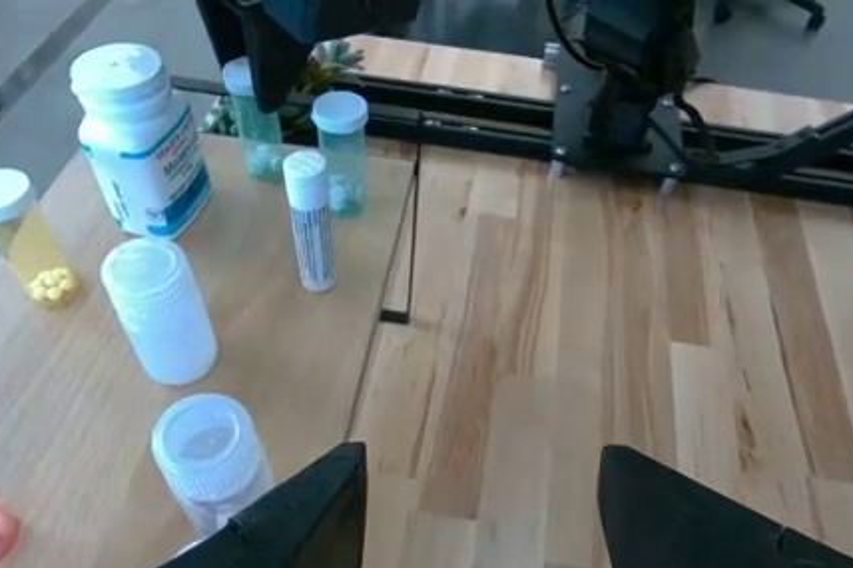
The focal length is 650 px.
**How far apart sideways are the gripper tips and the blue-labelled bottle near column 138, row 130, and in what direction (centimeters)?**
Left: 14.8cm

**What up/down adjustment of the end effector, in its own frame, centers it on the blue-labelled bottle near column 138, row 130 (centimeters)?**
Up: 5.6cm

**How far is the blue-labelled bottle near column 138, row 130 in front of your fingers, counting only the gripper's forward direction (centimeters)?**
21.5cm

